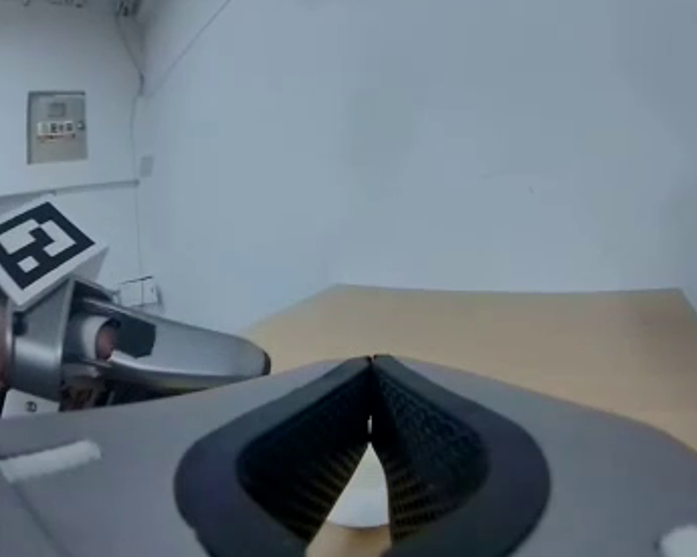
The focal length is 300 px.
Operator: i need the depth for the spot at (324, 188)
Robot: 1012 mm
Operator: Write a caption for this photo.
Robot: A dark gripper with its tips together faces a tan tabletop and a pale wall, with another robotic gripper at the left.
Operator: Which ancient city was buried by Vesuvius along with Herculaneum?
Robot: Pompeii
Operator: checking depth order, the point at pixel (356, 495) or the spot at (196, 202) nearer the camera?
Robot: the point at pixel (356, 495)
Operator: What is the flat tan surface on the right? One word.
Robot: Table
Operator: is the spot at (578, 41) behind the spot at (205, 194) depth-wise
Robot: no
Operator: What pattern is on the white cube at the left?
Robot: Black and white square marker
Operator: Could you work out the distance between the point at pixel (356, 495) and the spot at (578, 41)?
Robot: 887 mm
